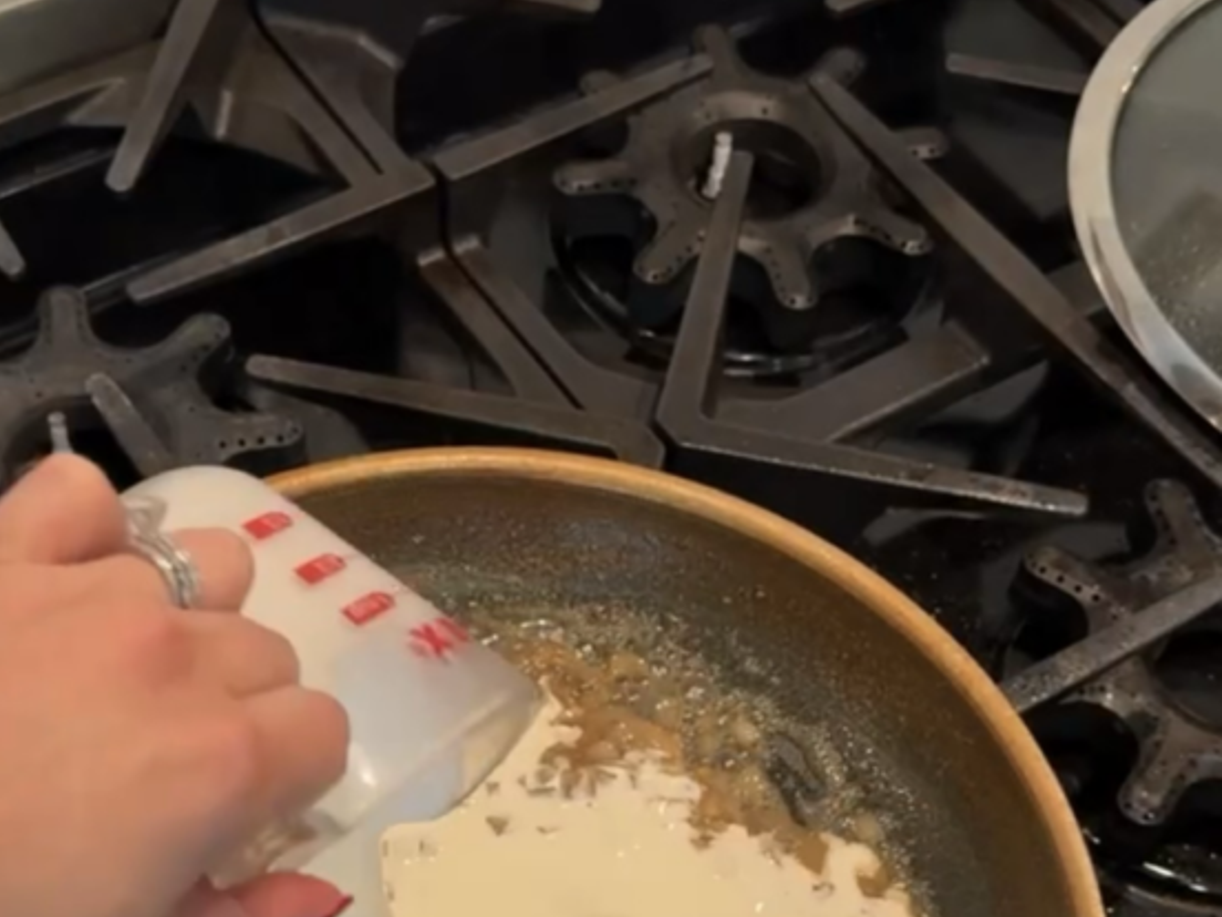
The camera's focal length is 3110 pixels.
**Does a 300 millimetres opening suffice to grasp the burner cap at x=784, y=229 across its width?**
yes

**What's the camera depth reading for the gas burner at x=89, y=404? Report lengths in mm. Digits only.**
858

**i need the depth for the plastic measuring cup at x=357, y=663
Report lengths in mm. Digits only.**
710

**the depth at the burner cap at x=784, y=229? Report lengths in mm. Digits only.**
925

